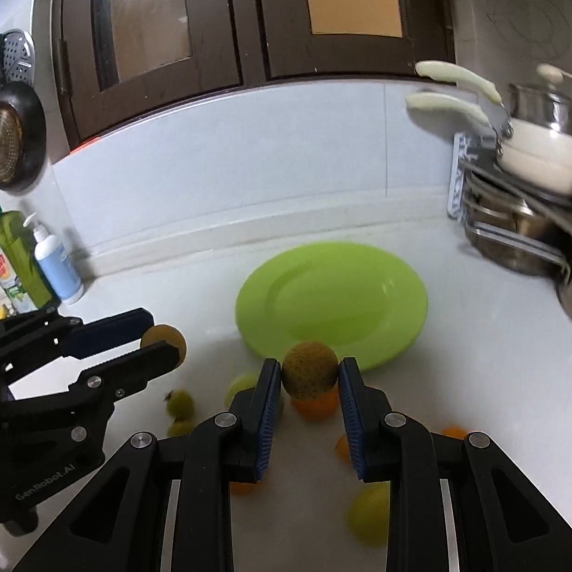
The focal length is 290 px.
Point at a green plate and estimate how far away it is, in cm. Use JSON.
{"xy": [352, 297], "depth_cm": 33.9}
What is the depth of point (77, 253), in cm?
43.3
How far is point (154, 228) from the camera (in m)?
0.44
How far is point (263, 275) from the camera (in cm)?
36.8
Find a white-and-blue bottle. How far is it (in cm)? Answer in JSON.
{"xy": [69, 278], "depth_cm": 38.4}
